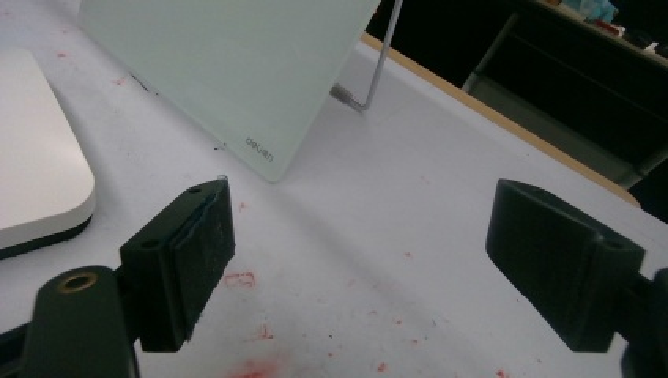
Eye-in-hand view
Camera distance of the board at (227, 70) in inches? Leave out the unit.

8.3

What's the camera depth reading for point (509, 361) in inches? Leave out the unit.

7.1

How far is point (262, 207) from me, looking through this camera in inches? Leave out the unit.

7.8

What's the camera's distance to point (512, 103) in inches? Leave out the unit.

44.1

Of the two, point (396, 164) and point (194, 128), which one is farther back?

point (396, 164)

